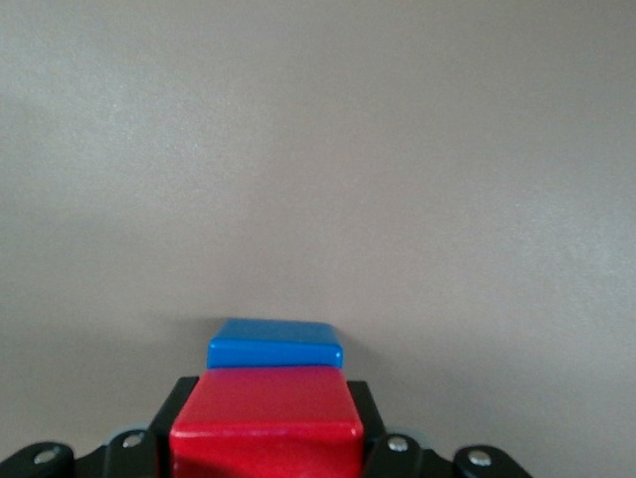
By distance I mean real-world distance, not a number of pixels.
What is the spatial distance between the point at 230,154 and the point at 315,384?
0.372 ft

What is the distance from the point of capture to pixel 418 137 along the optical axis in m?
0.213

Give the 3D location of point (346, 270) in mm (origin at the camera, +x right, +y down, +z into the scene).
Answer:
(13, 15, 210)

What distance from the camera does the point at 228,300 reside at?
8.09 inches

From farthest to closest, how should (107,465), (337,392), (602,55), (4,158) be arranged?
(602,55)
(4,158)
(337,392)
(107,465)

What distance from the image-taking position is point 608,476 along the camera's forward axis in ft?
0.715

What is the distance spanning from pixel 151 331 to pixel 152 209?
0.056 m

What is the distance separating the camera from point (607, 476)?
0.218 m

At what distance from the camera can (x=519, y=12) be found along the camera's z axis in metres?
0.217

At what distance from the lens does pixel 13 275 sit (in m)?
0.199

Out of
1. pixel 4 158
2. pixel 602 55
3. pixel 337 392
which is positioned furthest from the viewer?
pixel 602 55

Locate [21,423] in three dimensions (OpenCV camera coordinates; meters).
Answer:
(-0.136, 0.085, 0.198)

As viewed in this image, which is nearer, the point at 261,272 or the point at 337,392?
the point at 337,392

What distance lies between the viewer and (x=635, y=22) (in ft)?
0.725

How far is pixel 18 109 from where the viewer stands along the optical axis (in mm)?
199

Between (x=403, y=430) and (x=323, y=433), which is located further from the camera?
(x=403, y=430)

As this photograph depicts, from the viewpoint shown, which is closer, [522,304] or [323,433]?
[323,433]

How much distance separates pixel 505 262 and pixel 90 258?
0.640 ft

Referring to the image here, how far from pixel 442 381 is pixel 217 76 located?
0.585 ft

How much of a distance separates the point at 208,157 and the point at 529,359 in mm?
181

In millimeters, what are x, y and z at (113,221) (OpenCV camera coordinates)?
(-94, -8, 202)

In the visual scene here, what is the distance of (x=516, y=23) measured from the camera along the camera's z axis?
0.711 feet

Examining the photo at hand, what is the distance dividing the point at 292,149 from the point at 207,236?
2.23 inches
